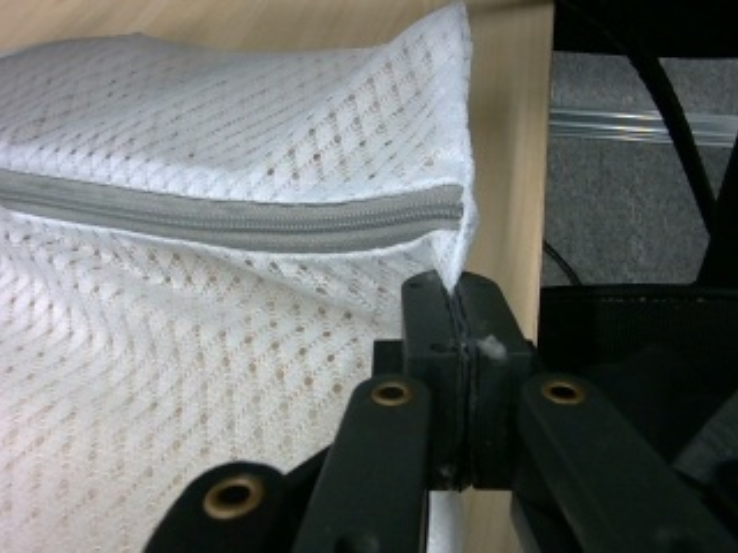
camera to the zipper @ (206, 220) distance pls
Answer in meters.
0.150
camera to pixel (14, 229) distance pls
Answer in meters.
0.171
camera to pixel (674, 245) distance pls
Answer in meters.
0.819
